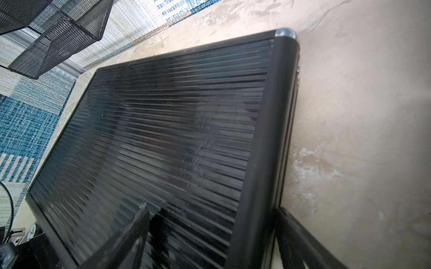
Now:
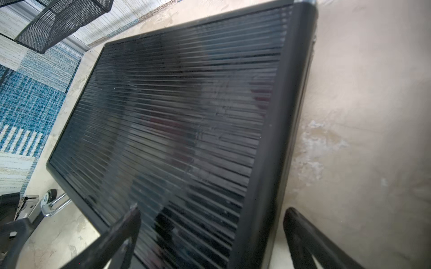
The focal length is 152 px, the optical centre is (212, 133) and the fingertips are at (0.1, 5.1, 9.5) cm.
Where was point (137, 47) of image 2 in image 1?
[128, 72]
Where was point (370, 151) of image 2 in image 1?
[364, 181]
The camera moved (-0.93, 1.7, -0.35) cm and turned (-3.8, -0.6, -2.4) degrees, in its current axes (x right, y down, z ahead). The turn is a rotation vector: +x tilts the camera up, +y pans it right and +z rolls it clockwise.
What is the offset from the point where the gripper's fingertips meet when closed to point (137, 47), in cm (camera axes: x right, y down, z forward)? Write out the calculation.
Match in image 1: (128, 72)
Lens distortion: small, but non-square pixels can throw off triangulation
Estimated depth ~ 21.0 cm
Right of the camera ~ -10.5 cm
Down from the camera ~ -11.0 cm
Offset = (right, down, depth) - fingertips = (-10.5, -11.0, 21.0) - (0.1, 5.1, 9.5) = (-10.6, -16.1, 11.5) cm
Between the fingers? no
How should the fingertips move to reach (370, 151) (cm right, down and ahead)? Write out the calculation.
Match in image 1: (364, 181)
Lens distortion: small
Corrected for the turn = (364, 181) rotated by (3.8, 0.6, 2.4) degrees = (362, 177)
Shift in y = 177 - 151 = 26 px
Pixels from centre = 177 - 133 = 44 px
Depth = (focal length * move down - pixels from centre * move ahead) / shift = (152 * 1.7 - 44 * (-0.35)) / 26 = (258.4 - (-15.4)) / 26 = 273.8 / 26 = 10.5 cm
Right of the camera = (x - centre x) * depth / focal length = (370 - 212) * 10.5 / 152 = 10.9 cm
Down from the camera = (y - centre y) * depth / focal length = (151 - 133) * 10.5 / 152 = 1.2 cm
Offset = (right, down, depth) - fingertips = (10.9, 1.2, 10.5) - (0.1, 5.1, 9.5) = (10.8, -3.9, 1.0) cm
Between the fingers? no
